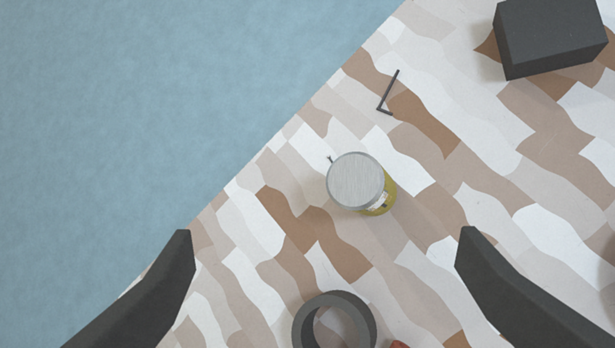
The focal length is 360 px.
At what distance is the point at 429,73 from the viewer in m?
0.509

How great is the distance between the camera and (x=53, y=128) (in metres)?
2.044

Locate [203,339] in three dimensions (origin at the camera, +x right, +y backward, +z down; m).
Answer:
(-0.161, -0.562, 0.256)

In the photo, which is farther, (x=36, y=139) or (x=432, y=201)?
(x=36, y=139)

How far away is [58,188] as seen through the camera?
1.952m

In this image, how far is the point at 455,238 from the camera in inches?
18.24

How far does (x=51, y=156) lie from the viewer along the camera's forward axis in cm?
201.0

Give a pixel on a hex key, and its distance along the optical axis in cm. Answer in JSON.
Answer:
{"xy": [386, 94], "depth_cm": 52.1}

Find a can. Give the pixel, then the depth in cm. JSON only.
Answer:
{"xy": [360, 184], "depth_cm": 39.2}

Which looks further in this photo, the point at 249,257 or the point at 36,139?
the point at 36,139

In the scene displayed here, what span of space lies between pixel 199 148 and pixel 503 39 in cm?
143.1

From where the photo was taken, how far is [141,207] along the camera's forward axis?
1.734 m

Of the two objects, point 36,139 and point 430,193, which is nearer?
point 430,193

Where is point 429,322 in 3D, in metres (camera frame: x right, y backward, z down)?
(0.154, -0.458, 0.187)

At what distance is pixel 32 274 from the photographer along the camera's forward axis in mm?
1914

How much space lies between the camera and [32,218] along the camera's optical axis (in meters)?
1.982

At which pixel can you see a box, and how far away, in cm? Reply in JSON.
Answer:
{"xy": [547, 35], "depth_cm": 41.9}

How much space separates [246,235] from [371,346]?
0.791 ft

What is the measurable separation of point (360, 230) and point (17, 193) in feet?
7.584

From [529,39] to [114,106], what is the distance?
77.27 inches
